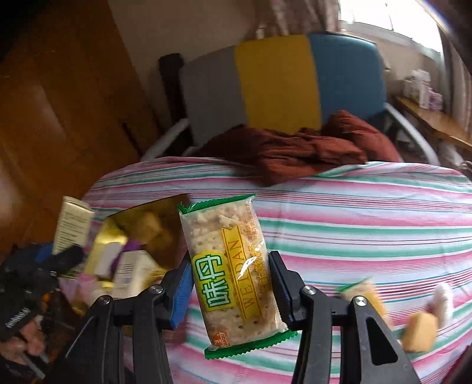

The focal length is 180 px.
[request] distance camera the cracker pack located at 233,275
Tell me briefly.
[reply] 103 mm from the camera.
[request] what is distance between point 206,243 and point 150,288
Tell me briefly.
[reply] About 44 mm apart.
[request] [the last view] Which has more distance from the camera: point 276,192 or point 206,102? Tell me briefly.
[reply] Point 206,102, I'd say.
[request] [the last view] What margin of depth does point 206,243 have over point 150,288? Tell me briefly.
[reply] Around 33 mm deeper.
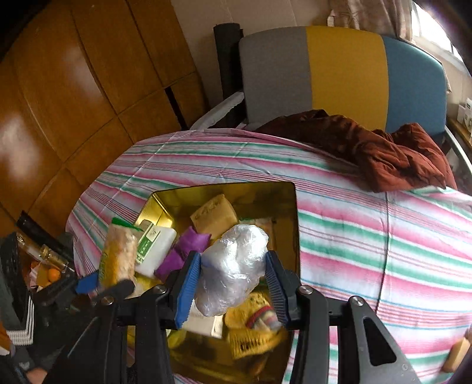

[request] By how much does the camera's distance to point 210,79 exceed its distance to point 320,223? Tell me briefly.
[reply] 911 mm farther.
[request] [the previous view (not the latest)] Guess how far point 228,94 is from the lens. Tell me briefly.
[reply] Somewhere near 829 mm.
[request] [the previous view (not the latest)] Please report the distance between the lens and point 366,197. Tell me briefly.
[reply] Roughly 297 mm.
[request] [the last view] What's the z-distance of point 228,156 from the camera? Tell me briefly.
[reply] Point 228,156 sits about 446 mm away.
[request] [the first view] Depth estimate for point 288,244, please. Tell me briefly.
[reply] Roughly 285 mm from the viewpoint.
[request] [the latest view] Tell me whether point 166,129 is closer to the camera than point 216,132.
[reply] no
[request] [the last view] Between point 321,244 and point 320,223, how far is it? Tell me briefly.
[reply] Best guess: 36 mm.
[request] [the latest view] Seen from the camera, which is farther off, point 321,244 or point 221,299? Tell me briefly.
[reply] point 321,244
